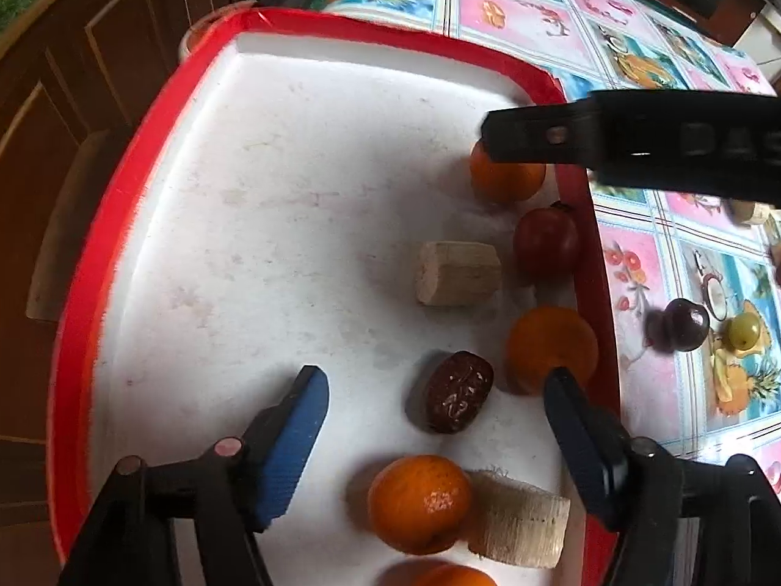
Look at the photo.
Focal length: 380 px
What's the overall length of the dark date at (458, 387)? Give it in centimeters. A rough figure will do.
I'd put the dark date at (458, 387) at 3 cm.
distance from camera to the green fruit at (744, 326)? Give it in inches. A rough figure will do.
7 in.
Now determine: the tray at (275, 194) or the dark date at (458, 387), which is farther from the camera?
The tray, it's more distant.
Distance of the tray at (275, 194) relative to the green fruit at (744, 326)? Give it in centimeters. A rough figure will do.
~27 cm
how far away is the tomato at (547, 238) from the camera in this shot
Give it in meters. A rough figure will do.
Close to 0.15 m.
